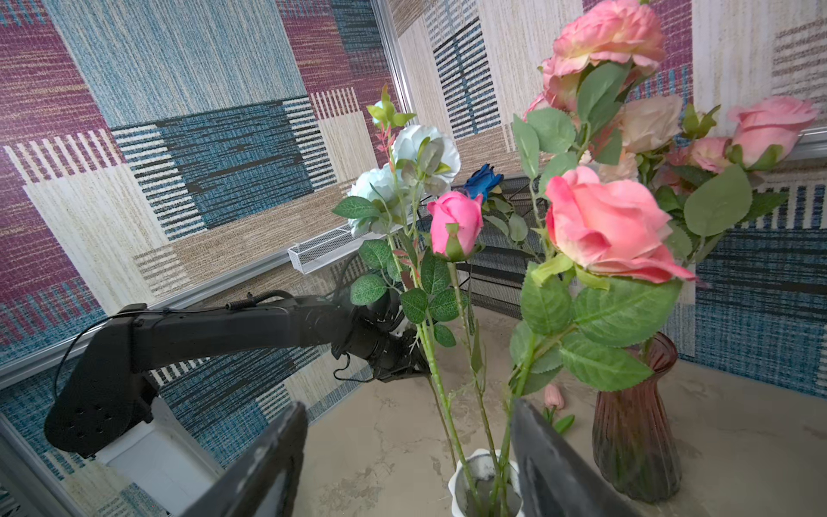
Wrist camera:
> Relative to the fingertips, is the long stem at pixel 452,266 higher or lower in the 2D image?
Higher.
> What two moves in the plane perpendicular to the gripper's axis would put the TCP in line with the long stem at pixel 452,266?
1.5 inches right and 1.6 inches down.
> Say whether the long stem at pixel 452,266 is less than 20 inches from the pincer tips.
Yes.
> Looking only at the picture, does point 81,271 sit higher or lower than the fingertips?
Higher.
